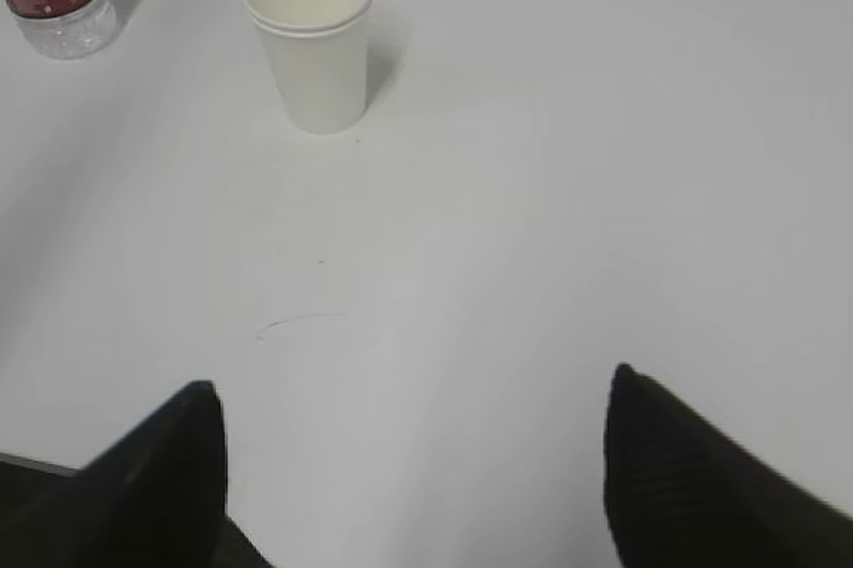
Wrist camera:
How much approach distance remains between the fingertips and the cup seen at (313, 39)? The axial distance from the jaws to the cup seen at (313, 39) is 0.315 m.
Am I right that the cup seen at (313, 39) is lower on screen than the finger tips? No.
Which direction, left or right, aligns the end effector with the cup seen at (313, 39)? To grasp the cup seen at (313, 39), the jaws have to slide left.
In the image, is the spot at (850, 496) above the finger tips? No.
